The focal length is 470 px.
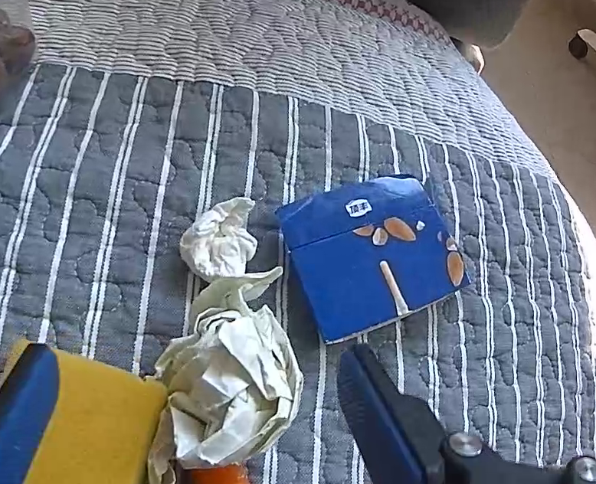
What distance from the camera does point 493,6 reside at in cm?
36.2

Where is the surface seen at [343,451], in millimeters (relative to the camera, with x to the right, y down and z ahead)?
(24, 95, 202)

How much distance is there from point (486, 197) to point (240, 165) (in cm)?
16.1

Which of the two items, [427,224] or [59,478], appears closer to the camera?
[59,478]

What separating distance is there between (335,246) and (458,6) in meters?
0.281

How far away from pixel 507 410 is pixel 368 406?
18.3 centimetres

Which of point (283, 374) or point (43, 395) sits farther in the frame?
point (283, 374)

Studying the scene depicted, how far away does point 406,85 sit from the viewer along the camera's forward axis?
304mm

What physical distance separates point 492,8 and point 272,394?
0.385m

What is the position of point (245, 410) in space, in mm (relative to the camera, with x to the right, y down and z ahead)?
(-15, 53, 141)

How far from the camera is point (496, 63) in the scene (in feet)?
2.931

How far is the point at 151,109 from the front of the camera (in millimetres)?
233

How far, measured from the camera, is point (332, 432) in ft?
0.668

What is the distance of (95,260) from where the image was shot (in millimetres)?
196

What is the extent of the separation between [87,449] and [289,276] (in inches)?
4.88

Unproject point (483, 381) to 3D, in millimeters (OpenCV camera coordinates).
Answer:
(105, 76, 240)

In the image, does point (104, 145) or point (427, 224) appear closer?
point (104, 145)

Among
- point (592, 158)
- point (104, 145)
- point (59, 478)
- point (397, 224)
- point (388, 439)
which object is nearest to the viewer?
point (388, 439)

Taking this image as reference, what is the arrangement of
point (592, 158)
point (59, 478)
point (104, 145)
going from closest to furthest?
point (59, 478) < point (104, 145) < point (592, 158)

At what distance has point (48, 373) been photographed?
97 mm

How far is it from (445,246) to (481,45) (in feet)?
0.924

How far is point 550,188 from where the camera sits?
1.050 ft

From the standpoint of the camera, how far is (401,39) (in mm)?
335
